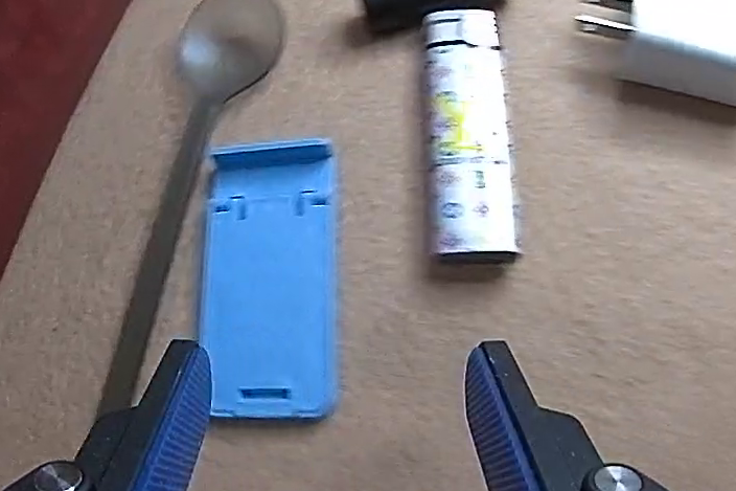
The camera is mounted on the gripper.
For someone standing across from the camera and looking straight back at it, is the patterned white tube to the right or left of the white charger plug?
right
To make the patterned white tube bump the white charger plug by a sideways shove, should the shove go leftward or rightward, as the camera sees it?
rightward
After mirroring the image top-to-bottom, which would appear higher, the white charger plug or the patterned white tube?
the patterned white tube
